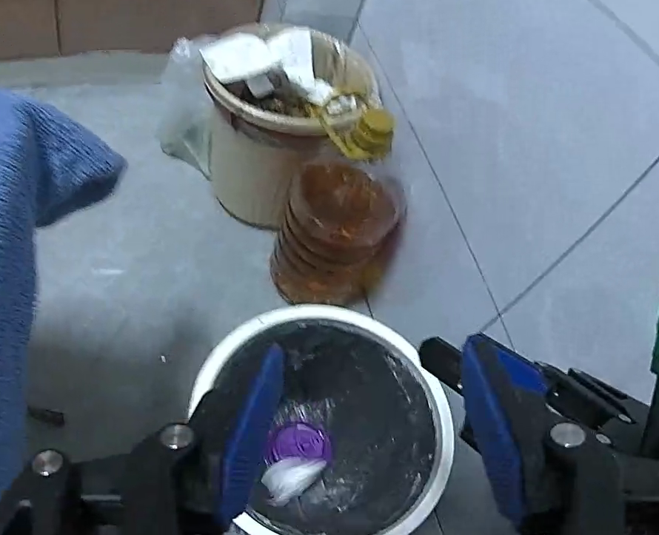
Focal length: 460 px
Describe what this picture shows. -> Two blue and black gripper jaws are over a white-rimmed bin with a dark liner on a grey tiled floor, with a large plastic bottle of amber liquid and a full waste bucket behind it.
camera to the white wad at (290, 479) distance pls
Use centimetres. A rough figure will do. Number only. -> 51
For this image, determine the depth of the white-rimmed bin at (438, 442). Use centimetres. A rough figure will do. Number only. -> 41
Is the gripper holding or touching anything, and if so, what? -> It doesn't appear to be holding anything; its jaws are open
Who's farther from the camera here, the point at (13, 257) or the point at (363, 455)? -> point at (363, 455)
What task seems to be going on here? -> Putting trash into a bin
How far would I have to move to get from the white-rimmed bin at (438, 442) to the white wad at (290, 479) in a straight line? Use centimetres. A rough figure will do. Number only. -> 20
